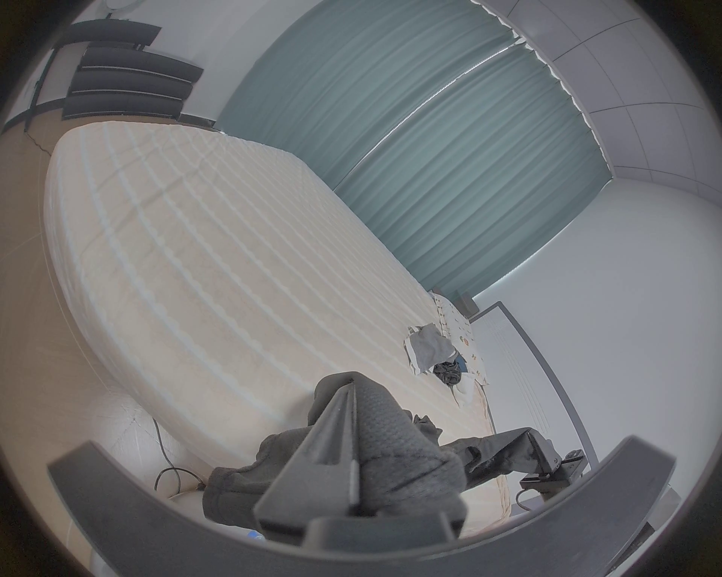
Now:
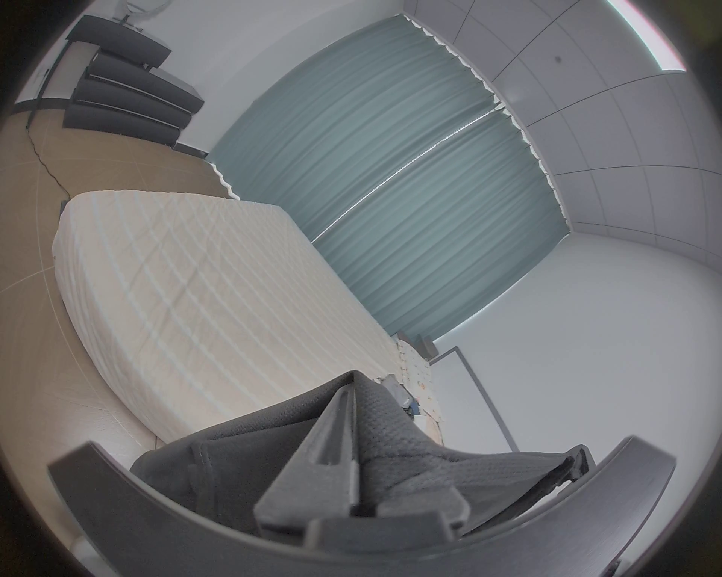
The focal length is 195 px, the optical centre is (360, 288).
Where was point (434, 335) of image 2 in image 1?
[473, 291]
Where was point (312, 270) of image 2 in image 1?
[332, 209]
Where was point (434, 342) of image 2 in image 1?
[474, 298]
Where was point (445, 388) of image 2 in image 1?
[489, 347]
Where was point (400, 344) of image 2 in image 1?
[436, 298]
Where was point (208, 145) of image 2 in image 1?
[214, 113]
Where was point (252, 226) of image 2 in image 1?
[258, 160]
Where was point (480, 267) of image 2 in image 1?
[521, 212]
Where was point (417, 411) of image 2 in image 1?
[465, 368]
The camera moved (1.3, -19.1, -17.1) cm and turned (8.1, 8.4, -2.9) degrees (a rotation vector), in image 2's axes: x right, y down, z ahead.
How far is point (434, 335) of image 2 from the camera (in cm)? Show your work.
Match in image 1: (473, 291)
Lens distortion: too large to triangulate
Estimated depth: about 216.7 cm
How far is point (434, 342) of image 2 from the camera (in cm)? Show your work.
Match in image 1: (474, 298)
Lens distortion: too large to triangulate
Estimated depth: about 211.7 cm
